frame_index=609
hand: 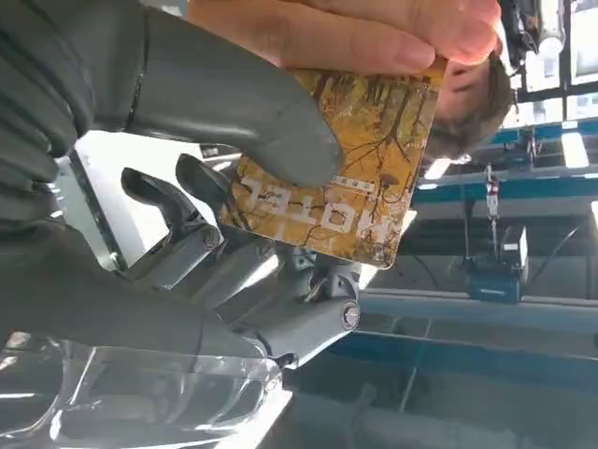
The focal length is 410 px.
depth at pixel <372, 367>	2.51 m.
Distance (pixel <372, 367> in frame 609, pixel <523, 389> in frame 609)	0.87 m.
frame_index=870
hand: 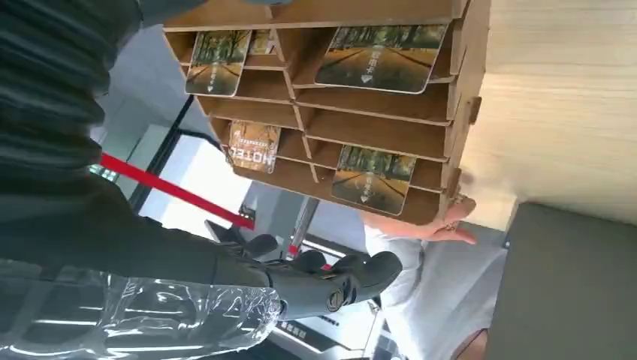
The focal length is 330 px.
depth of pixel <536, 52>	0.23 m.
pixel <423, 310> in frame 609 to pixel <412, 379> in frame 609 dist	0.42 m.
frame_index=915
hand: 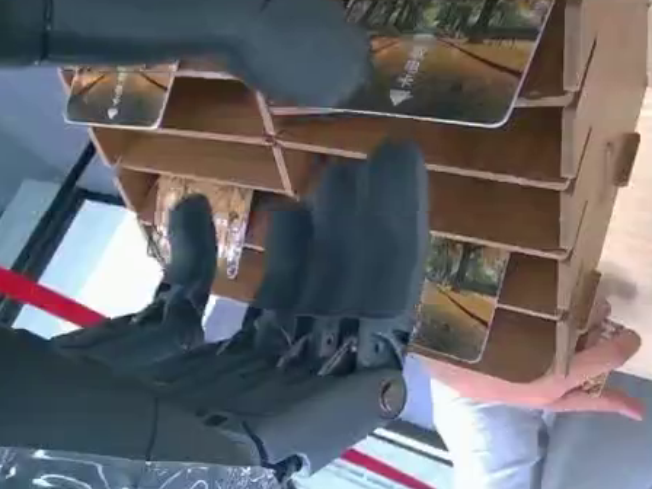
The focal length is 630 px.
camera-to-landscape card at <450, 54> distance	0.15 m.
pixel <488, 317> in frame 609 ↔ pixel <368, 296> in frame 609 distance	0.74 m.
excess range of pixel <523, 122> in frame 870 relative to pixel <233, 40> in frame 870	0.08 m.
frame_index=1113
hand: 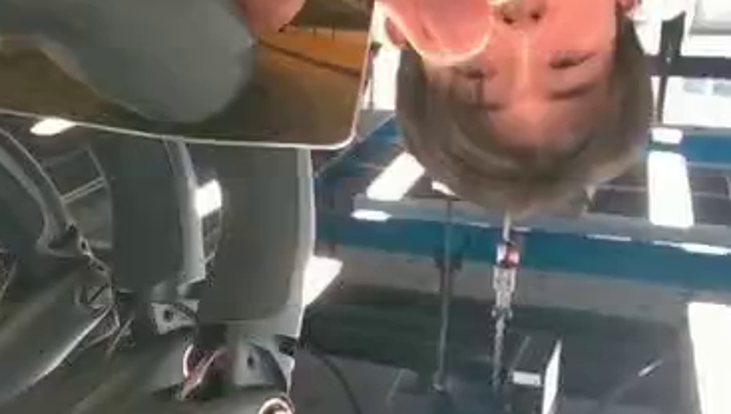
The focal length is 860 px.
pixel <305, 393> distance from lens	3.45 m.
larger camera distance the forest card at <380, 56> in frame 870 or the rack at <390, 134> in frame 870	The rack.
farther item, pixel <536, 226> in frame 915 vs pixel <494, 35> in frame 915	Pixel <536, 226> in frame 915.
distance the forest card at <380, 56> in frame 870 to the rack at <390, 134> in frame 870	0.07 m.
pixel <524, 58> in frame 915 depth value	0.14 m.
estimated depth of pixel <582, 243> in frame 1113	4.31 m.
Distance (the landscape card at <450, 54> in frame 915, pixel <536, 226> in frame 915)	0.07 m.
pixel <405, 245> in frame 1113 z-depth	4.42 m.
